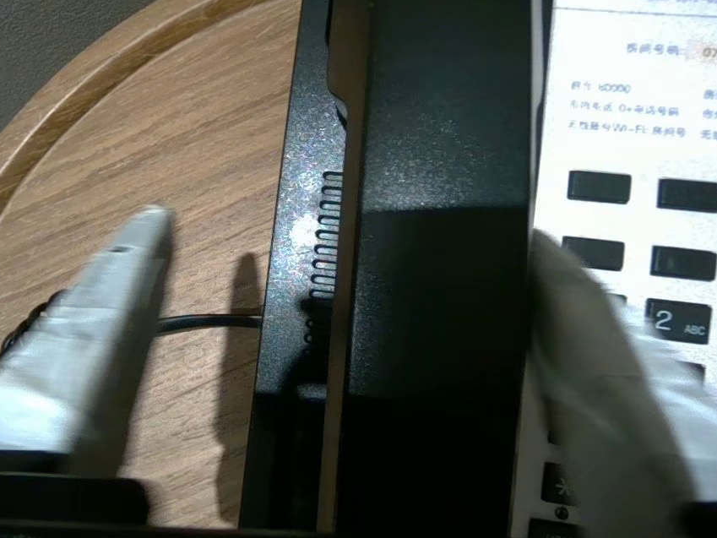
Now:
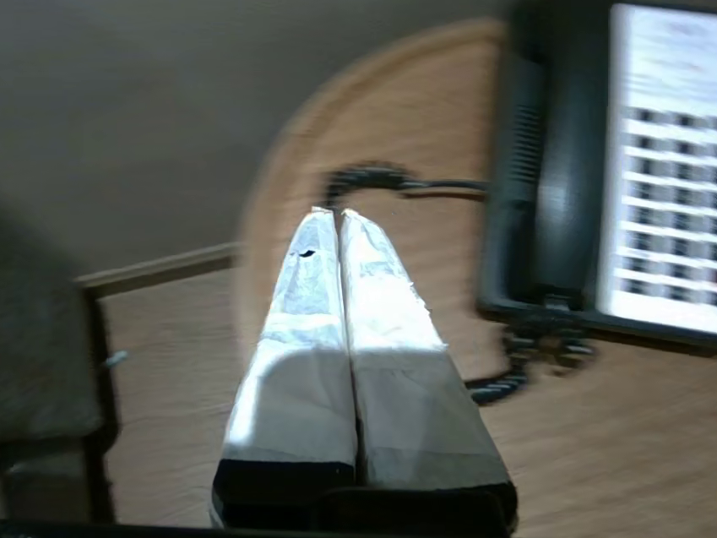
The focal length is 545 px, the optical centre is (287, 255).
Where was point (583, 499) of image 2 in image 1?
out of view
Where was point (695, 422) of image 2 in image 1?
out of view
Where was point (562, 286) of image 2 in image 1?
out of view
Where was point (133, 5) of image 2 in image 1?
out of view
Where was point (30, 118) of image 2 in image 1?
out of view
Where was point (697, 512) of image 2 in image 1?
out of view
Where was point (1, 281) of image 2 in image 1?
out of view
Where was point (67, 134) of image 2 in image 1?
out of view
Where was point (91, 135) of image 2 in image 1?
out of view
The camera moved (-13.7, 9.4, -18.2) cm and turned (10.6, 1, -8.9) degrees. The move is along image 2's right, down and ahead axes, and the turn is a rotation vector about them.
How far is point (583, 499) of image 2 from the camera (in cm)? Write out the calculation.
Match in image 1: out of view, so can't triangulate
Depth by eye ~ 30.4 cm
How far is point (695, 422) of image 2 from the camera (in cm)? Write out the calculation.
Match in image 1: out of view, so can't triangulate
Depth by eye ~ 31.5 cm
